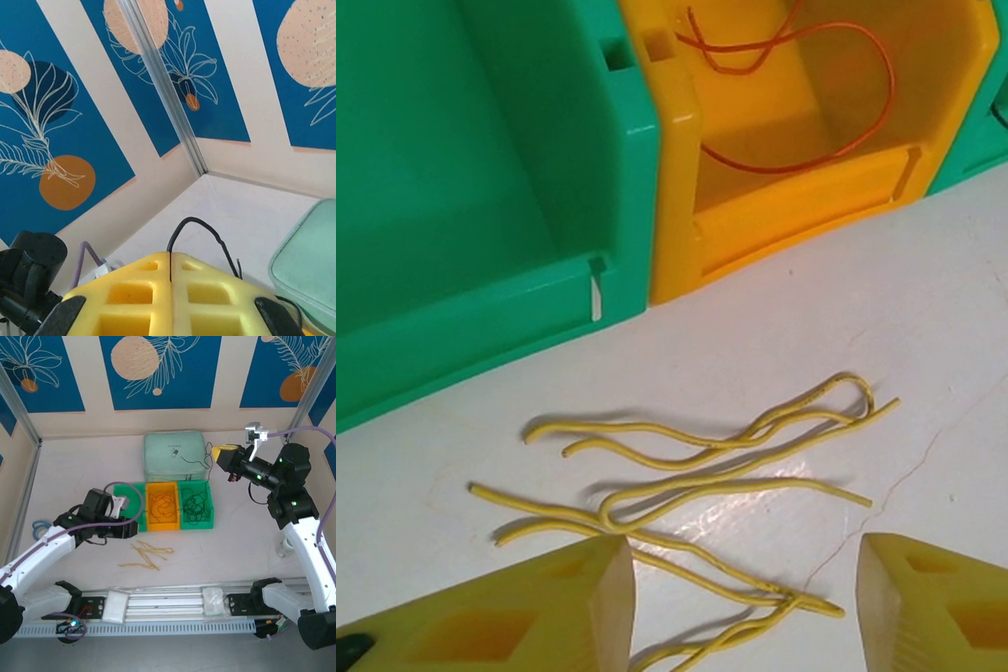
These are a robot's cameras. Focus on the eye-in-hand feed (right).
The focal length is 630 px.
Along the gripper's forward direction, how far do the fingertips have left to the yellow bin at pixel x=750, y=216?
About 111 millimetres
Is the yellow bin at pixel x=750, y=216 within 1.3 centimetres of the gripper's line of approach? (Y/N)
N
